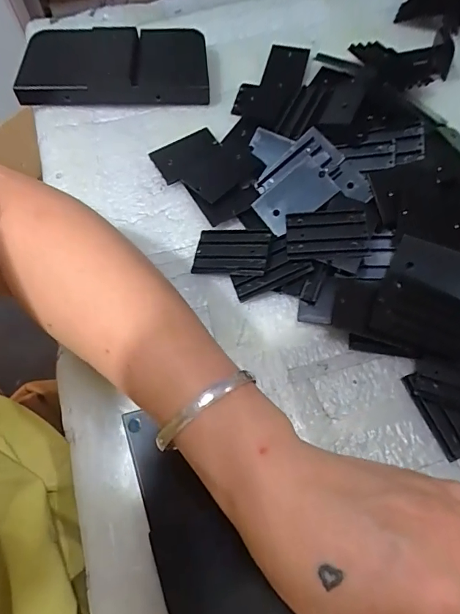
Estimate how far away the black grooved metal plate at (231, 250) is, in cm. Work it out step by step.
Edges: (196, 250), (269, 254)
Physical size ≈ 5.2 cm
Size in the image = √((269 - 196)² + (254 - 250)²) = 73 px
Focal length ≈ 430 px
Depth = focal length · physical size / size in the image = 430 · 5.2 / 73 = 30.6 cm
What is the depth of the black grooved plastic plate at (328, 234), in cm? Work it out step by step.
Edges: (285, 238), (369, 229)
Physical size ≈ 5.7 cm
Size in the image = √((369 - 285)² + (238 - 229)²) = 84 px
Depth = focal length · physical size / size in the image = 430 · 5.7 / 84 = 29.2 cm
